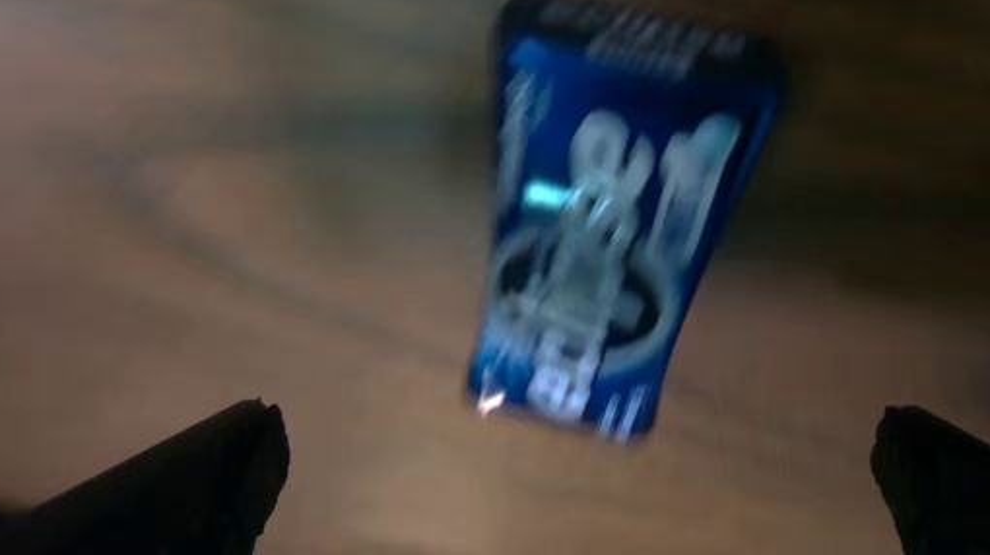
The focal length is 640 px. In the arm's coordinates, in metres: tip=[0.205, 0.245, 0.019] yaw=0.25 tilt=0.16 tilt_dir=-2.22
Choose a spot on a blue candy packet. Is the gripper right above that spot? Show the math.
Blue candy packet: pixel (620, 216)
Going straight down, the gripper lands at: (596, 364)
Error right in the picture ≈ 0.002 m
Error up in the picture ≈ 0.029 m
Picture right, in the arm's axes = (cos(yaw), sin(yaw)) = (cos(0.25), sin(0.25)) = (0.969, 0.247)
Picture up, in the arm's axes = (-sin(yaw), cos(yaw)) = (-0.247, 0.969)
Move = error right × picture right + error up × picture up = 0.002 × (0.969, 0.247) + 0.029 × (-0.247, 0.969) = (-0.005, 0.029) m
Goal = tip + move = (0.205, 0.245) + (-0.005, 0.029) = (0.200, 0.274) m
Distance to move = √((-0.005)² + 0.029²) = 0.029 m
Lined up (within 0.02 m)? 0.029 ≥ 0.02, so no
